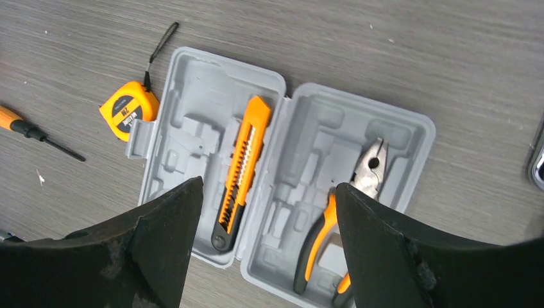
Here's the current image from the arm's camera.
Q: If a robot asked for the item further right, in the camera's view, chose wrongly, which did it take, the pliers seen at (369,173) or the yellow tape measure seen at (131,105)?
A: the yellow tape measure
Q: If this photo were mirrored by mistake, on which side of the yellow tape measure seen at (131,105) would the pliers seen at (369,173) appear, right or left?
A: left
Q: When a scanner sweeps this picture from top to bottom, does it reach the pliers seen at (369,173) earlier than the yellow tape measure seen at (131,105)?
A: no
